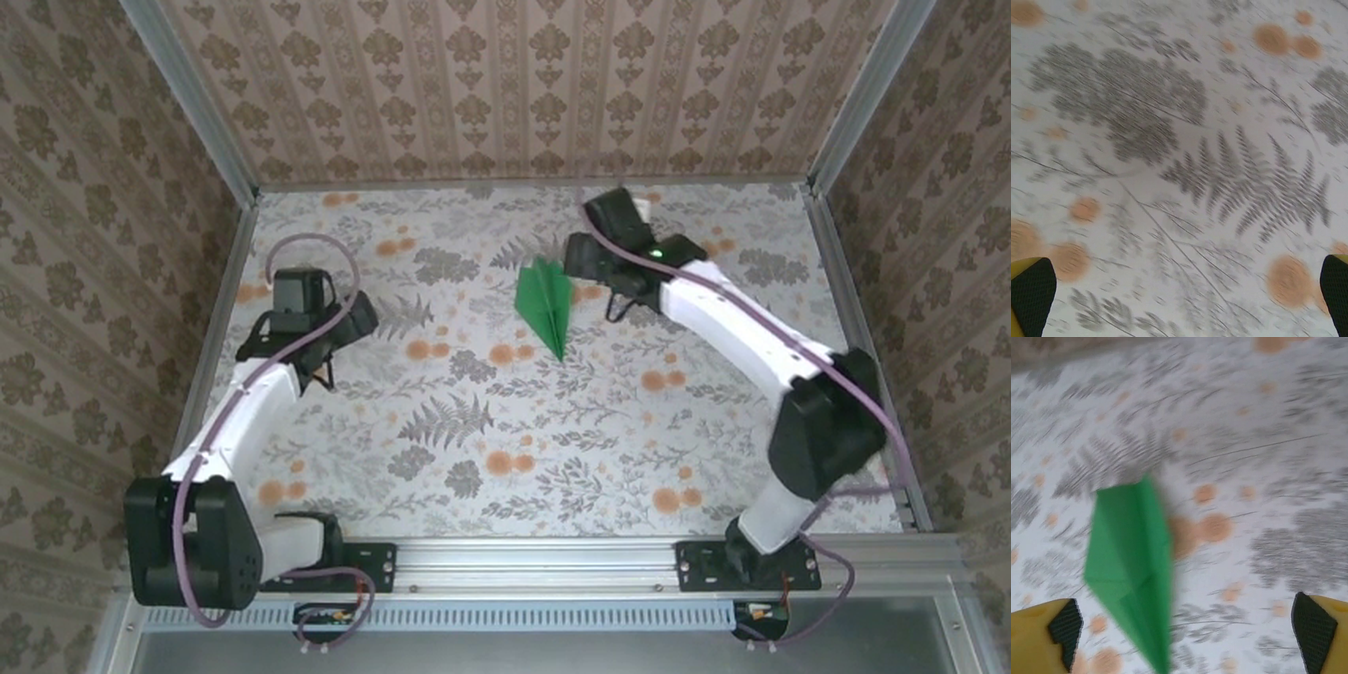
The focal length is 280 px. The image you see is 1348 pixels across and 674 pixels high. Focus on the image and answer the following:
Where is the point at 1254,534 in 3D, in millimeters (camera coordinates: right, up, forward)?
(76, -30, 277)

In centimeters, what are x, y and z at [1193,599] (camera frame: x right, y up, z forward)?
(1.4, -9.4, 27.1)

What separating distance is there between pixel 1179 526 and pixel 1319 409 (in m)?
0.20

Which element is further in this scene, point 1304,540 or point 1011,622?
point 1304,540

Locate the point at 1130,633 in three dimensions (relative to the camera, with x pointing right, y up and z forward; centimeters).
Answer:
(-4.6, -12.1, 25.8)

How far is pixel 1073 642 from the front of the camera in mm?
90

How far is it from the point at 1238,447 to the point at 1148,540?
143 millimetres

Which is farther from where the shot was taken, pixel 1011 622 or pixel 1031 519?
pixel 1031 519

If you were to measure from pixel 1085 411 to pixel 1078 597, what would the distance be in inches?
9.19

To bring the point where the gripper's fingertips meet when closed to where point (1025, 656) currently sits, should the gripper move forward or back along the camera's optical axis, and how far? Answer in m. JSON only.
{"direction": "back", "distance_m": 0.028}

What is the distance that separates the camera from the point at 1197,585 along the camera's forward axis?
0.27 meters

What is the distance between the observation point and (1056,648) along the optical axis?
0.262 ft

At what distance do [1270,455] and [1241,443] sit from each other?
35 millimetres

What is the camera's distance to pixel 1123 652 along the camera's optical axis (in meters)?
0.27

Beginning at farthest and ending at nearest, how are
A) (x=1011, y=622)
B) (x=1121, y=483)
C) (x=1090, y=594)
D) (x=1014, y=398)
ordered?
1. (x=1014, y=398)
2. (x=1121, y=483)
3. (x=1090, y=594)
4. (x=1011, y=622)

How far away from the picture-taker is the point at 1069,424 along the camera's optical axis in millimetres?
361

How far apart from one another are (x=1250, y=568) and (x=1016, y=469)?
317mm

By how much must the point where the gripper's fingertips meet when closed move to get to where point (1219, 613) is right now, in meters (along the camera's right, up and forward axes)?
(0.035, -0.068, 0.170)

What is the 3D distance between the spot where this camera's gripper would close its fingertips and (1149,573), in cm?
18.8

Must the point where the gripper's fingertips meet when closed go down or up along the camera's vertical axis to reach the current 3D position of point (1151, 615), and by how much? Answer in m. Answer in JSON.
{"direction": "down", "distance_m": 0.071}

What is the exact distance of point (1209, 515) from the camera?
0.29 m

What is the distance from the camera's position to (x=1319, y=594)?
25.0cm

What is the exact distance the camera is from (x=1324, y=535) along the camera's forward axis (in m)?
0.26

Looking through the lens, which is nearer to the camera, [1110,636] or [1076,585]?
[1110,636]

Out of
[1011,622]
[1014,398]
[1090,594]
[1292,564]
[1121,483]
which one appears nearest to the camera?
[1011,622]

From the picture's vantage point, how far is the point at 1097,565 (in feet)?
0.91
